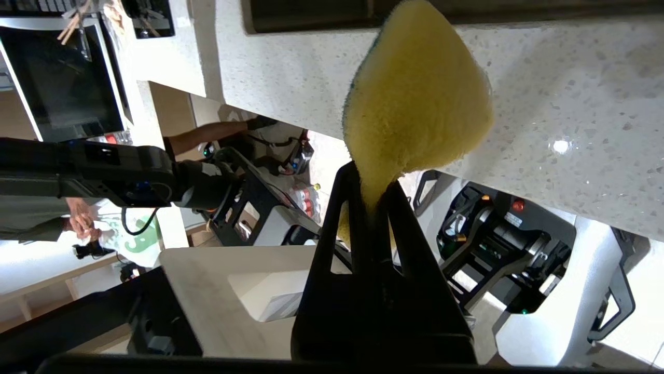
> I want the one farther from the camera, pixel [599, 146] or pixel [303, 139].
Pixel [303, 139].
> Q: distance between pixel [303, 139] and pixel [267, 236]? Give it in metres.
Approx. 1.403 m.
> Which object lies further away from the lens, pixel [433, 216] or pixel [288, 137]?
Pixel [288, 137].
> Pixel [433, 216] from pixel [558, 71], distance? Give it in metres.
Approx. 0.900 m.
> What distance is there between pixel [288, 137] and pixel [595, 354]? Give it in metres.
Approx. 1.654 m.
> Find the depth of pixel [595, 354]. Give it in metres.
Approx. 0.967 m.
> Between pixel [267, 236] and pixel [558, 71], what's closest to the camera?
Pixel [558, 71].
